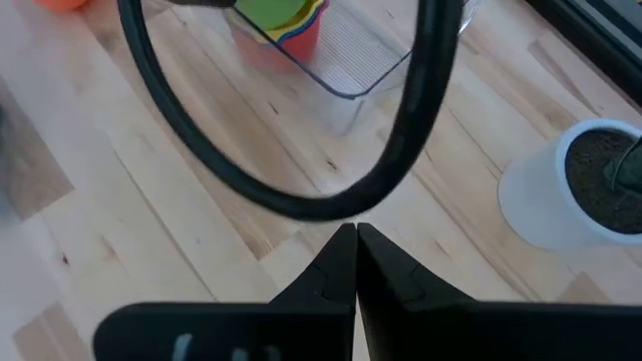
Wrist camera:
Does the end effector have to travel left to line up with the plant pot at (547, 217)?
No

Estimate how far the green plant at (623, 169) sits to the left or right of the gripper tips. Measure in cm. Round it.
Centering the tool tip on the green plant at (623, 169) calls for a sideways translation of 19 cm to the right.

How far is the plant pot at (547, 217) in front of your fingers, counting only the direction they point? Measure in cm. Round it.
Along the tool axis, the plant pot at (547, 217) sits beyond the tool tip by 13 cm.

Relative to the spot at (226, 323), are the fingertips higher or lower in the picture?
The fingertips are higher in the picture.

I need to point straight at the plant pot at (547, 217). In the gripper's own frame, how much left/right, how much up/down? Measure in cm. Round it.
The in-plane displacement from the gripper axis to the plant pot at (547, 217) amounts to 16 cm to the right and 6 cm down.

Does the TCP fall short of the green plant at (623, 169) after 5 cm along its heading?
Yes

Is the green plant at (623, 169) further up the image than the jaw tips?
Yes.

